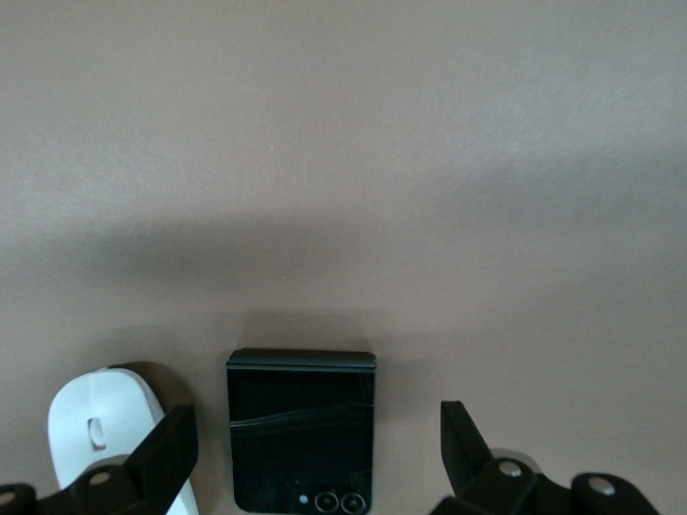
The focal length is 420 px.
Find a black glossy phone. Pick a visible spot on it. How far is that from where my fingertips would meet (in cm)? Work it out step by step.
Where the fingertips would meet: at (318, 410), depth ≈ 16.4 cm
Black glossy phone: at (302, 429), depth ≈ 20.1 cm
Forward = object depth − fingertip depth = 20.1 − 16.4 = 3.7 cm
Right of the fingertips ≈ -1.1 cm
Down from the fingertips ≈ 2.3 cm
Distance = √(forward² + right² + down²) = √(3.7² + (-1.1)² + 2.3²) = 4.5 cm
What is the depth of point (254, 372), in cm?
19.6
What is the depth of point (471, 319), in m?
0.201
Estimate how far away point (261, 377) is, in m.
0.196
